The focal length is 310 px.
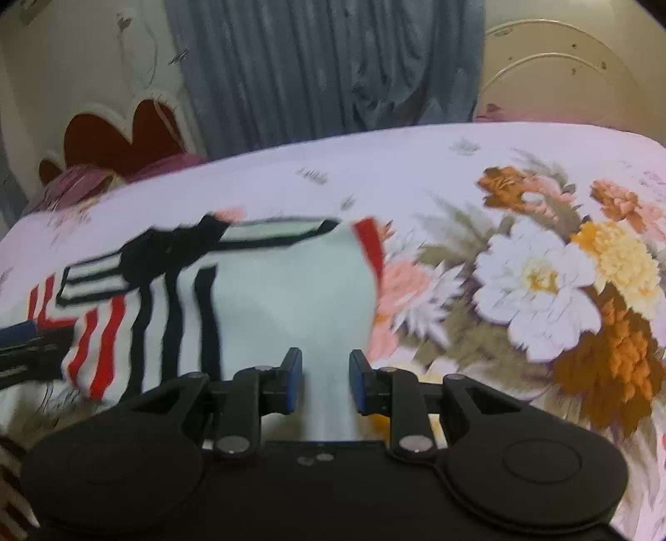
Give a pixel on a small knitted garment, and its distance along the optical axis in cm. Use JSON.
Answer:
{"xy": [270, 299], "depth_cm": 23.3}

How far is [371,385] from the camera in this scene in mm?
96

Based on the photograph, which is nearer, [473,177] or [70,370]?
[70,370]

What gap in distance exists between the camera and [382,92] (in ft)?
3.893

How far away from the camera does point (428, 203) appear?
0.999 ft

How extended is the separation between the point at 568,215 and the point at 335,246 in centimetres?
25.5

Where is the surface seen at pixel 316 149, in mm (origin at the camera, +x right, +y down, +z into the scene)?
(-17, -210, 449)

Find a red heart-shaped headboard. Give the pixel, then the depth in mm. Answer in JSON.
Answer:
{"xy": [112, 141], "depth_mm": 1341}

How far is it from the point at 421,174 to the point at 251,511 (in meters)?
0.376

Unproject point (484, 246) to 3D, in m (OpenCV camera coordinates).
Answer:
(0.138, -0.033, 0.246)

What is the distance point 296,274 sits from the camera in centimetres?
24.7

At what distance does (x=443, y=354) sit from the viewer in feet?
0.611

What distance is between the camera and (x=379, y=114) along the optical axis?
1228 millimetres

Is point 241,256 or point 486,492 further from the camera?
point 241,256

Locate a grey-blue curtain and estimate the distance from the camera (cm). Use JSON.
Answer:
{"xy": [324, 62], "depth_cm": 112.6}

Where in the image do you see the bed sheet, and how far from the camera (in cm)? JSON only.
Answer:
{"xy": [415, 175], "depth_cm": 34.9}

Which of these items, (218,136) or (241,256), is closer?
(241,256)

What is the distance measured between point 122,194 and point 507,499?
0.691m

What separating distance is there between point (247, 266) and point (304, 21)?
134.9cm

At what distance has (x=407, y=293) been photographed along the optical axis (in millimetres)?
229

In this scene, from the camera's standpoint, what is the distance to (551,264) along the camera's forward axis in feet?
0.704
